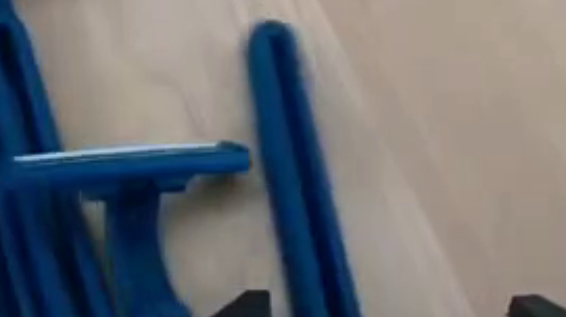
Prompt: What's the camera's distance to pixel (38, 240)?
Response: 114 millimeters

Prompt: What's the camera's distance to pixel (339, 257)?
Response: 114 millimeters

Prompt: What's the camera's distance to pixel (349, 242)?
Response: 121 millimeters

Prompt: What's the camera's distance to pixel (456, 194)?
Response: 124 millimeters

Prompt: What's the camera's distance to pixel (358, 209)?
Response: 123 millimeters

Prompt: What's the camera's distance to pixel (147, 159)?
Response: 114 millimeters

